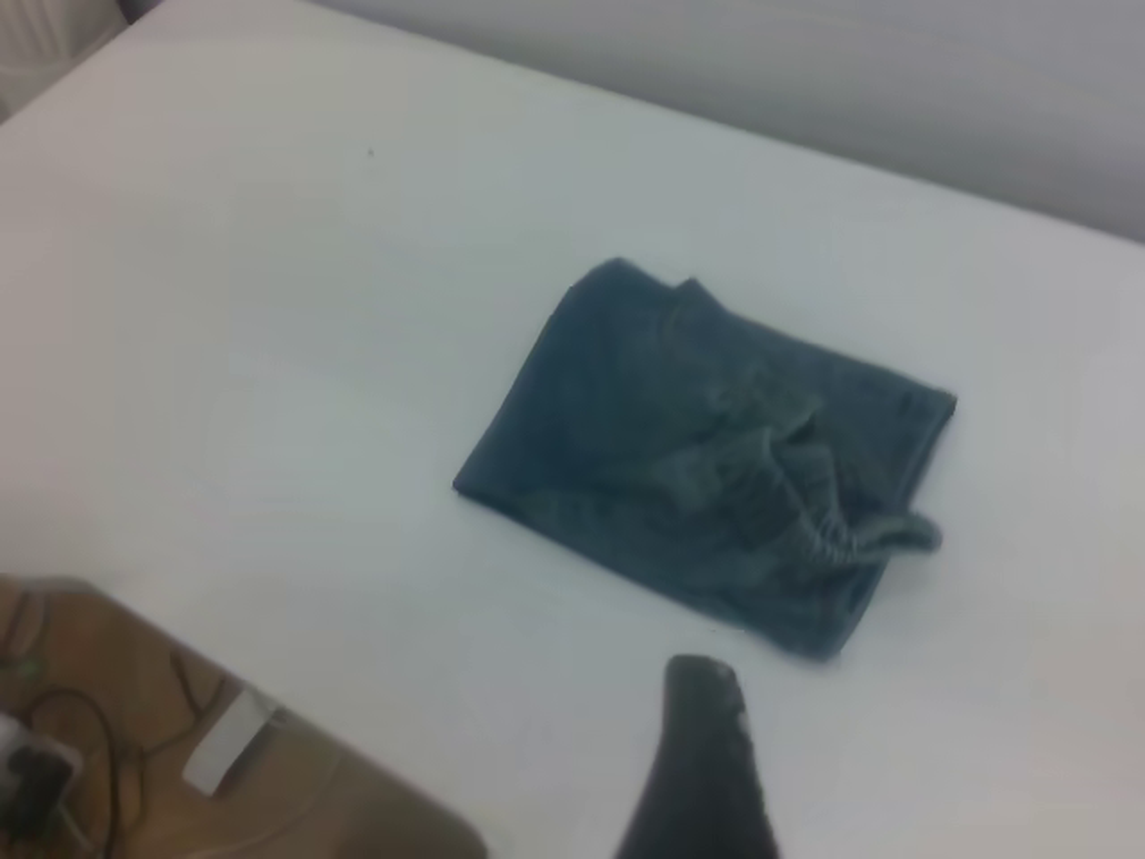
proximity winner the pants at (696, 446) vs the small white box at (228, 739): The pants.
spatial distance the small white box at (228, 739) to the pants at (696, 446): 121 centimetres.
width (the pants at (696, 446)): 29 centimetres.
